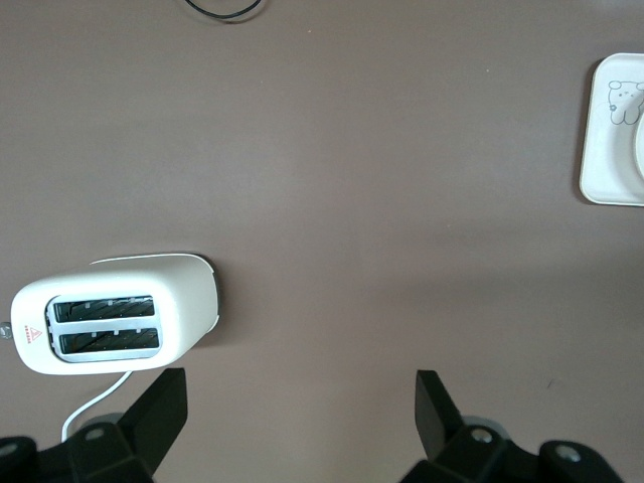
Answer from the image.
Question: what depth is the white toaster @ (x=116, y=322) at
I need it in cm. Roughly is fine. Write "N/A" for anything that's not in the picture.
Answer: It's 50 centimetres away.

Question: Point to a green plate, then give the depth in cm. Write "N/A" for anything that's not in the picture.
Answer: N/A

